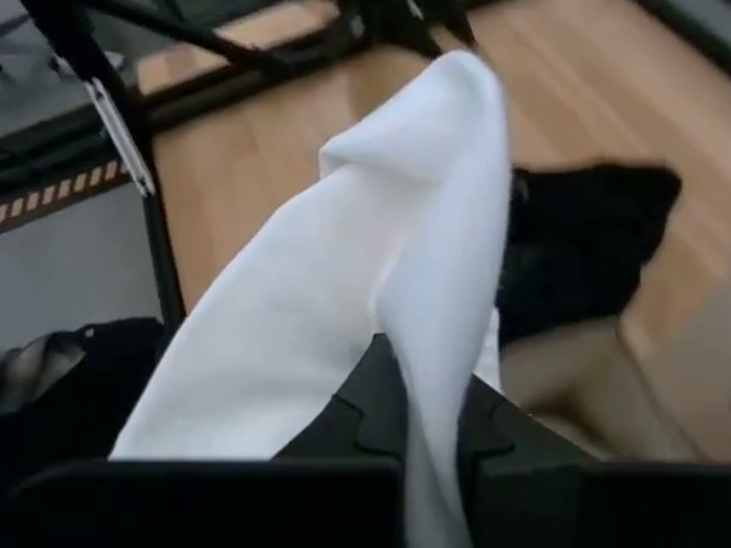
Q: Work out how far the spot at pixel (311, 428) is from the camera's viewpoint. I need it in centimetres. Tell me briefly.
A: Somewhere near 6.4 cm.
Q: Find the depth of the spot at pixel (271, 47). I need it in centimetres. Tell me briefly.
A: Depth: 78.9 cm.
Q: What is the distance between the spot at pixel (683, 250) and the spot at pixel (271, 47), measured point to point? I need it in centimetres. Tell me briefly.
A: Approximately 64.8 cm.
